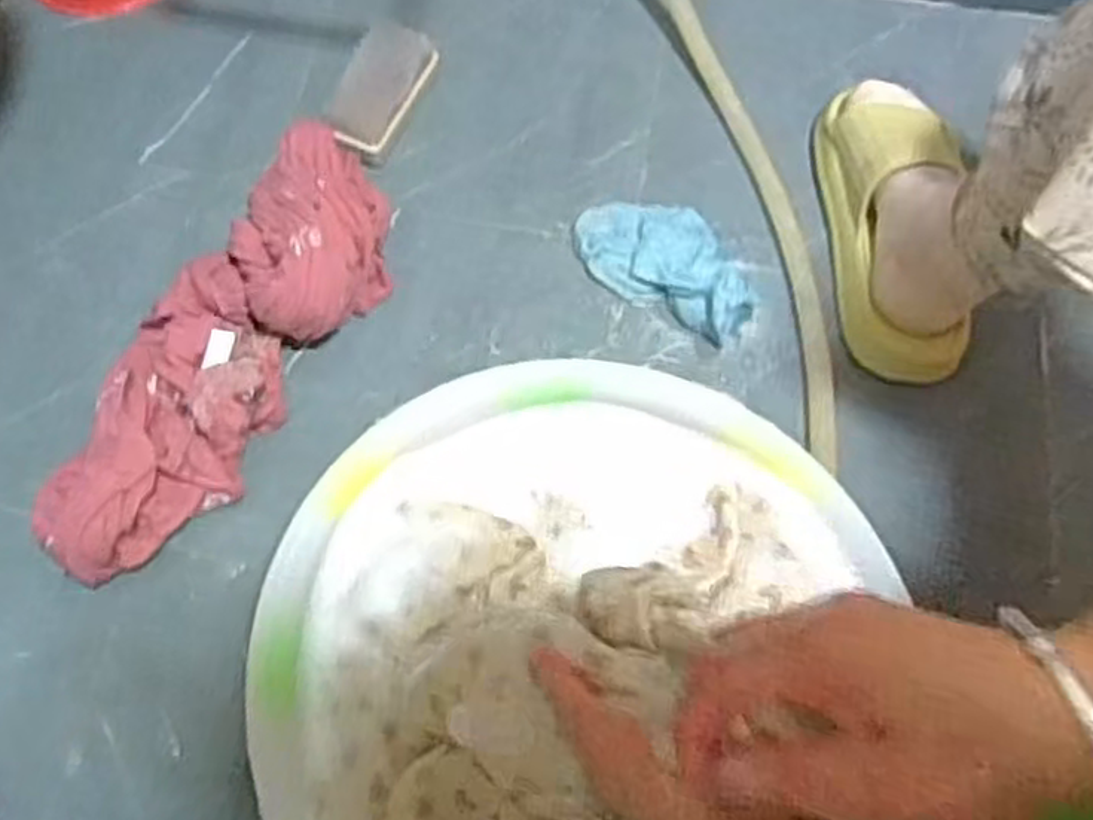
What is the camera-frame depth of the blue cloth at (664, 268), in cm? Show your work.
Opposite edges: (578, 216), (757, 307)
Real size across the line of sight ~ 15.4 cm
Apparent size = sqrt((757 - 578)**2 + (307 - 216)**2) = 201 px
Focal length ~ 1010 px
Distance from the camera = focal length * real size / apparent size = 1010 * 15.4 / 201 = 77.4 cm
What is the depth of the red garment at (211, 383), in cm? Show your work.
Opposite edges: (367, 167), (69, 577)
Real size across the line of sight ~ 36.0 cm
Apparent size = sqrt((367 - 69)**2 + (577 - 167)**2) = 507 px
Distance from the camera = focal length * real size / apparent size = 1010 * 36.0 / 507 = 71.7 cm
